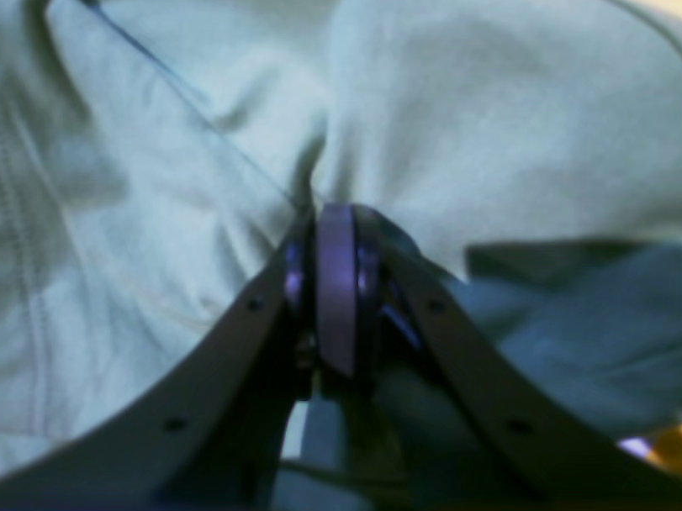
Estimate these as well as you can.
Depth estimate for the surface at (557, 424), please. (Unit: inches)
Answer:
about 2.4 inches
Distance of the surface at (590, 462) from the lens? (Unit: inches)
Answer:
about 2.1 inches
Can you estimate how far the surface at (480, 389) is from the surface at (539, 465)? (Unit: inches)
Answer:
about 0.6 inches
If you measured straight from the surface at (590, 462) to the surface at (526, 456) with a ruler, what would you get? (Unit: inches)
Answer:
about 0.3 inches
